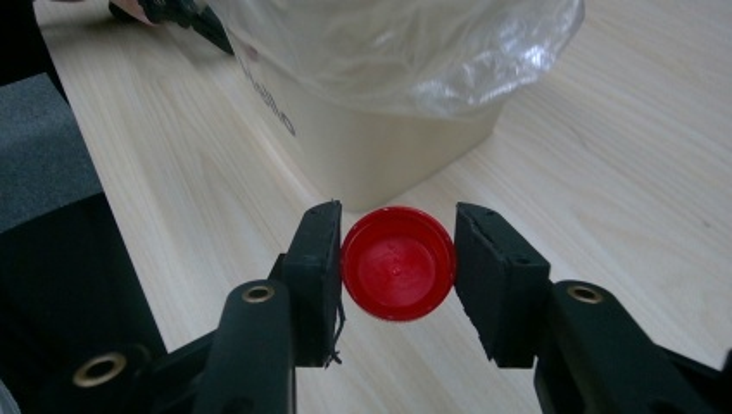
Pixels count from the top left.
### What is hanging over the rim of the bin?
a clear plastic bag

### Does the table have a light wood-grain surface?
Yes, the table has a light wood-grain surface.

### Less than 20 inches between the lens and the point at [125, 94]?
yes

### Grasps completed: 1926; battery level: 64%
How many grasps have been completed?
1926 grasps

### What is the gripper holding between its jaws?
a round red cap

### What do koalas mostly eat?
Koalas mostly eat eucalyptus leaves.

